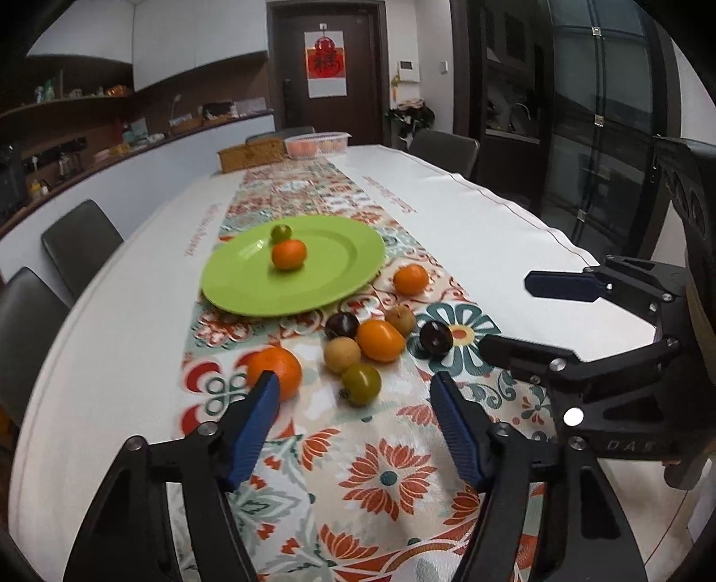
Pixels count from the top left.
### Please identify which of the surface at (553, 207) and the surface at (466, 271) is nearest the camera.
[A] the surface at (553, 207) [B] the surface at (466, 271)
B

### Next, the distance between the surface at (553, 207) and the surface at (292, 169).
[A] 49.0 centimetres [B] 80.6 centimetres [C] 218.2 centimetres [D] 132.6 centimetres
D

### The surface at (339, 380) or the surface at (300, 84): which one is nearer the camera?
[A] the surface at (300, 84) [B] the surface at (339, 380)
B

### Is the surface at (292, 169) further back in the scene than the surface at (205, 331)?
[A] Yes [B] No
A

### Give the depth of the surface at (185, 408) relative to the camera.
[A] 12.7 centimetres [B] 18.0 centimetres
B

